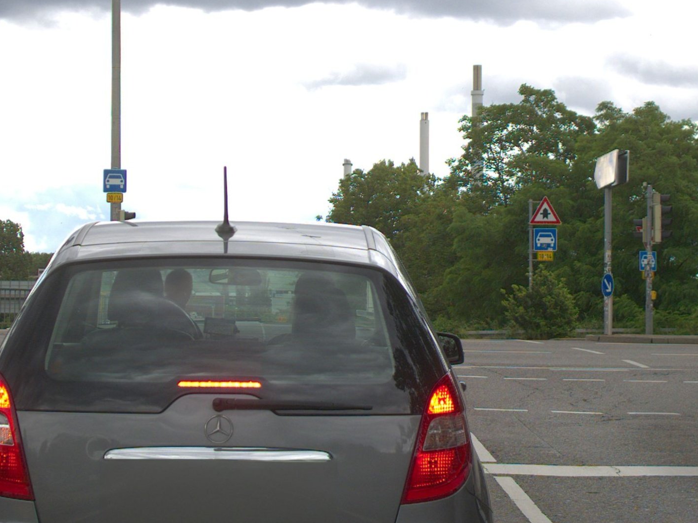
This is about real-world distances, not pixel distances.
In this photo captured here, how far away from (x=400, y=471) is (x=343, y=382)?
1.10 feet

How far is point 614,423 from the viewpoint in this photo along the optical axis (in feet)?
49.3

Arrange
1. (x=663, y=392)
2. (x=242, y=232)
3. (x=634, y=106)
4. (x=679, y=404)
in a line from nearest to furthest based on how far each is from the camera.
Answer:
(x=242, y=232) < (x=679, y=404) < (x=663, y=392) < (x=634, y=106)

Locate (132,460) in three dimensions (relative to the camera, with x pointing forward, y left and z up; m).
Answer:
(5.07, 0.65, -0.59)

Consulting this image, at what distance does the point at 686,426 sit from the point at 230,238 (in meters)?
9.71

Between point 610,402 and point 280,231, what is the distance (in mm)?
11924

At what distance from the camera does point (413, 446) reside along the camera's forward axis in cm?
511

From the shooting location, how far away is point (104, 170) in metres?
43.8

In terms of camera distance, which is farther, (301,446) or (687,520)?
(687,520)

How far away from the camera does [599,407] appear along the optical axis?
54.1ft

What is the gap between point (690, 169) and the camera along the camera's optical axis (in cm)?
5390

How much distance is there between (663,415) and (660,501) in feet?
18.7

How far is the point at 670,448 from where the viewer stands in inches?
509

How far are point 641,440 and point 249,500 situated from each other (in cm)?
884

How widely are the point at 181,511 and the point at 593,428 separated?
32.3ft

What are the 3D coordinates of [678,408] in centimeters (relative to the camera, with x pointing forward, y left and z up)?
(1656, -320, -142)

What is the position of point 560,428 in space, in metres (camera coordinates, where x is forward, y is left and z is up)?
(14.44, -1.79, -1.41)

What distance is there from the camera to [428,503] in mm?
5179

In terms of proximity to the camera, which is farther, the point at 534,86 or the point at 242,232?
the point at 534,86

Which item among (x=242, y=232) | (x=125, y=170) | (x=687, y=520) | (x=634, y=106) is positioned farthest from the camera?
(x=634, y=106)

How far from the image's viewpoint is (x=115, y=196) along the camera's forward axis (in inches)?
1703

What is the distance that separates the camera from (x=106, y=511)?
199 inches

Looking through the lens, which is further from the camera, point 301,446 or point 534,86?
point 534,86
